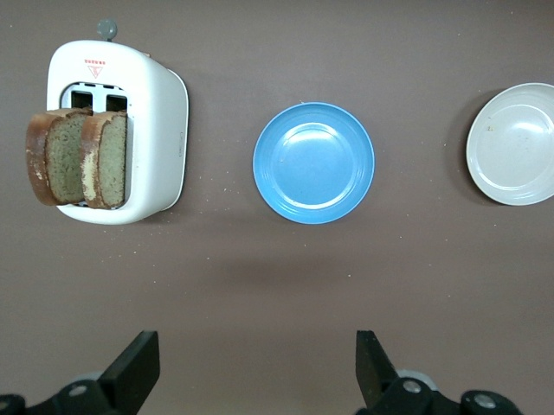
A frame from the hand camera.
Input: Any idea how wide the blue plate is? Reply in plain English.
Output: For the blue plate, the width is 0.197 m.
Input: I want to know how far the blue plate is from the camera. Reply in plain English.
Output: The z-distance from the camera to the blue plate is 0.562 m.
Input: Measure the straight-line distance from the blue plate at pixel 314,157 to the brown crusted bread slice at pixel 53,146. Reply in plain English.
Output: Between the blue plate at pixel 314,157 and the brown crusted bread slice at pixel 53,146, the distance is 0.366 m.
